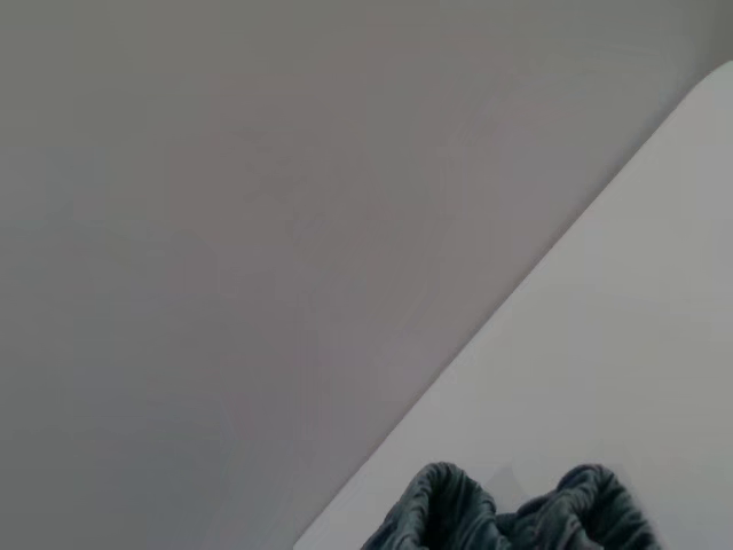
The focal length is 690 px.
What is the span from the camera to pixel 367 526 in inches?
14.32

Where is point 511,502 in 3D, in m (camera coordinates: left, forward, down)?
(-0.057, 0.289, 0.093)

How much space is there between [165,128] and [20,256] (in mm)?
90

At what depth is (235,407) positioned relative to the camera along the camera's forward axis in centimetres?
38.5

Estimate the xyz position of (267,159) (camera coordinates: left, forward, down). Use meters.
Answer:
(0.050, 0.328, -0.055)

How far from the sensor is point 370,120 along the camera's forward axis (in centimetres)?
33.3

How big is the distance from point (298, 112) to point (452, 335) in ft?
0.518

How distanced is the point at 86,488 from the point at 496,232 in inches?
10.41

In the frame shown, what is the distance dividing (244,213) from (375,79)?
8.9 centimetres

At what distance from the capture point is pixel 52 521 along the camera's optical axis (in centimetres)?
38.7

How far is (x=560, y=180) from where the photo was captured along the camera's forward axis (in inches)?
14.74

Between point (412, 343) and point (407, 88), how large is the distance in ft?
0.475

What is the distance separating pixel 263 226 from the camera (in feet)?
1.122

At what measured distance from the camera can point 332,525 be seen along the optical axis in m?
0.393

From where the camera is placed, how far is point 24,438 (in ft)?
1.187

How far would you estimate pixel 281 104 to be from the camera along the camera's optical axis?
31.8 centimetres

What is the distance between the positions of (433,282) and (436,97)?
102mm

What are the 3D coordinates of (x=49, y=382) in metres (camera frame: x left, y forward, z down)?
(0.162, 0.349, 0.052)
